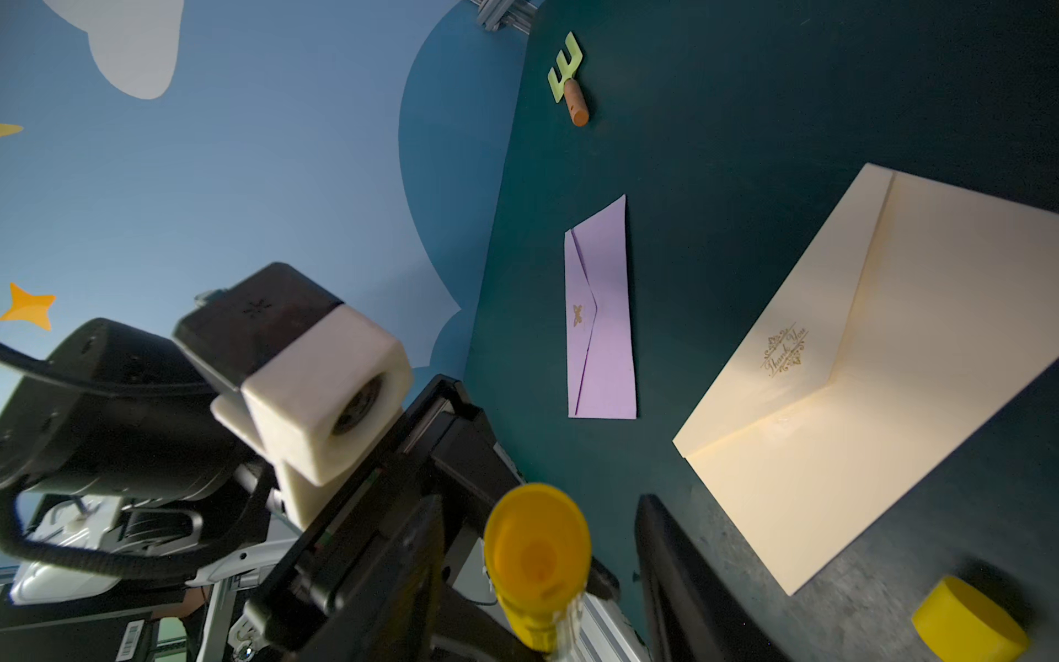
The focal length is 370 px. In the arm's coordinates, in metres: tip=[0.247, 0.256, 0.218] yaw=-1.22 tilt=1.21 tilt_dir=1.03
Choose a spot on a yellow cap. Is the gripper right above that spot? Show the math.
Yellow cap: at (968, 624)
Where the gripper would land: (549, 523)
Gap right in the image ≈ 0.022 m
Gap up in the image ≈ -0.045 m
Image right, in the arm's axes = (cos(yaw), sin(yaw)) = (cos(-1.22), sin(-1.22)) = (0.344, -0.939)
Image up, in the arm's axes = (-sin(yaw), cos(yaw)) = (0.939, 0.344)
Move = gap right × image right + gap up × image up = 0.022 × (0.344, -0.939) + (-0.045) × (0.939, 0.344) = (-0.035, -0.036) m
Goal = tip + move = (0.247, 0.256) + (-0.035, -0.036) = (0.212, 0.220) m
Distance to move = √((-0.035)² + (-0.036)²) = 0.050 m
Lined up (within 0.02 m)? 0.050 ≥ 0.02, so no
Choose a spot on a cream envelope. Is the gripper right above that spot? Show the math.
Cream envelope: at (860, 400)
Where the gripper would land: (549, 523)
Gap right in the image ≈ 0.001 m
Gap up in the image ≈ 0.042 m
Image right, in the arm's axes = (cos(yaw), sin(yaw)) = (cos(-1.22), sin(-1.22)) = (0.344, -0.939)
Image up, in the arm's axes = (-sin(yaw), cos(yaw)) = (0.939, 0.344)
Move = gap right × image right + gap up × image up = 0.001 × (0.344, -0.939) + 0.042 × (0.939, 0.344) = (0.040, 0.014) m
Goal = tip + move = (0.247, 0.256) + (0.040, 0.014) = (0.287, 0.270) m
Distance to move = √(0.040² + 0.014²) = 0.042 m
Lined up (within 0.02 m)? 0.042 ≥ 0.02, so no
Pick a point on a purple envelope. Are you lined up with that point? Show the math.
Purple envelope: at (602, 321)
Where the gripper would land: (549, 523)
Gap right in the image ≈ -0.204 m (as if seen from straight overhead; perspective puts the point's pixel right of the landing spot)
Gap up in the image ≈ 0.144 m
Image right, in the arm's axes = (cos(yaw), sin(yaw)) = (cos(-1.22), sin(-1.22)) = (0.344, -0.939)
Image up, in the arm's axes = (-sin(yaw), cos(yaw)) = (0.939, 0.344)
Move = gap right × image right + gap up × image up = -0.204 × (0.344, -0.939) + 0.144 × (0.939, 0.344) = (0.065, 0.241) m
Goal = tip + move = (0.247, 0.256) + (0.065, 0.241) = (0.312, 0.497) m
Distance to move = √(0.065² + 0.241²) = 0.250 m
Lined up (within 0.02 m)? 0.250 ≥ 0.02, so no
